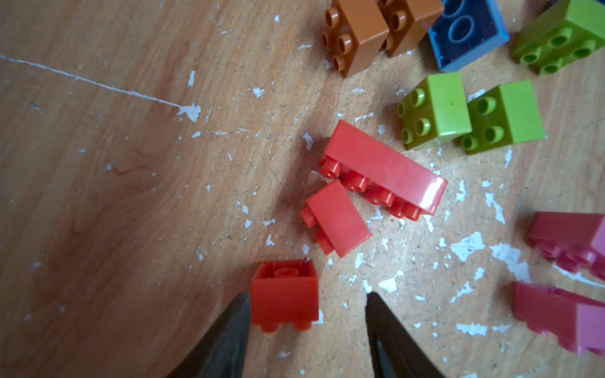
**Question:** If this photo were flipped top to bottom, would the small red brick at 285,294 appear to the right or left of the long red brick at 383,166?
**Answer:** Left.

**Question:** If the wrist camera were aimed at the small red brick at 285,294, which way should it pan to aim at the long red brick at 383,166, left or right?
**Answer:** Right.

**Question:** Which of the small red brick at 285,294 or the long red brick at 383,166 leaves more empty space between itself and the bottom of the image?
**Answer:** The long red brick.

